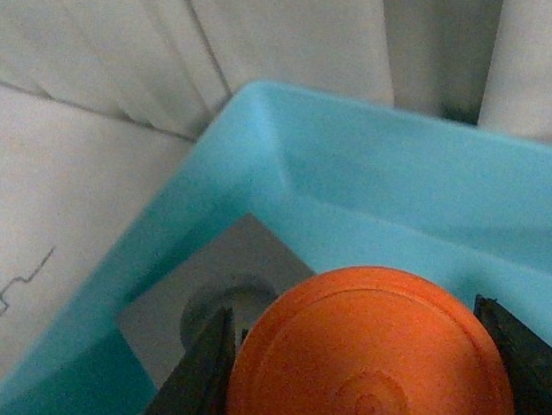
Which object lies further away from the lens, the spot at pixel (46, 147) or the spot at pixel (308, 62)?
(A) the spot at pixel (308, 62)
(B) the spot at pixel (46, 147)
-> B
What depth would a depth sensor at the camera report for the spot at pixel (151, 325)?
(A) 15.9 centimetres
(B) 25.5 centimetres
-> B
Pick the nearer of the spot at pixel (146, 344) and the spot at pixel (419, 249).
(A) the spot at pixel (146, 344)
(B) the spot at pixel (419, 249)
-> A
